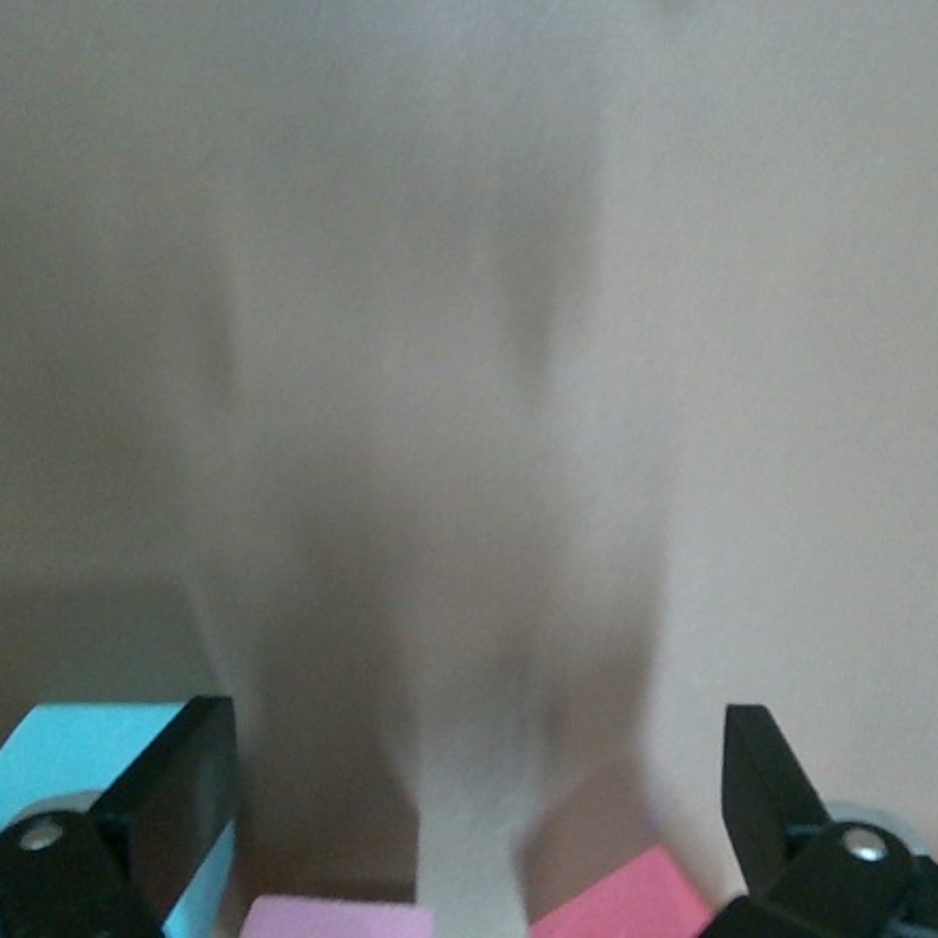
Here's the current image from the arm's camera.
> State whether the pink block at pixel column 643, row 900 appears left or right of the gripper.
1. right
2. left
1
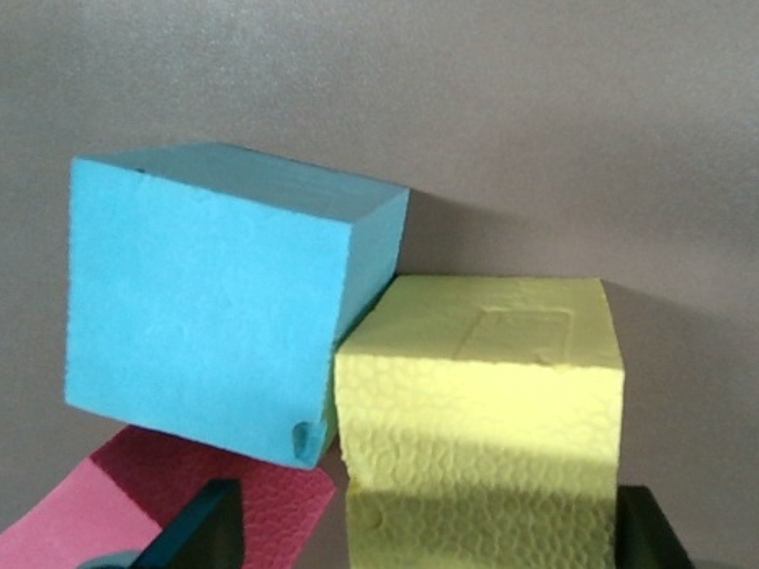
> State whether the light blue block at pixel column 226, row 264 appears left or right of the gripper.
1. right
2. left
2
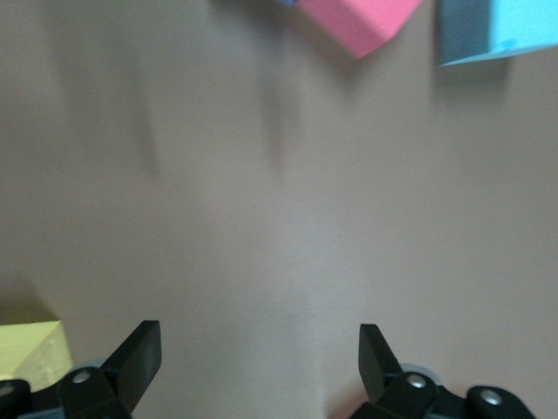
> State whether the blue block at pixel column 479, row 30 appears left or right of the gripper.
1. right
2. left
1
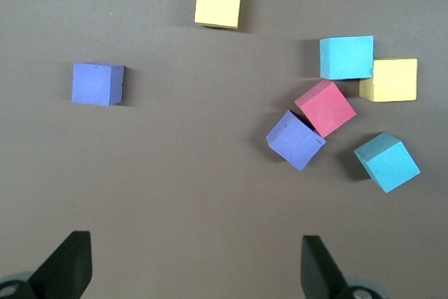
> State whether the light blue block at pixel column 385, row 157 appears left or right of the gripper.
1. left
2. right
2
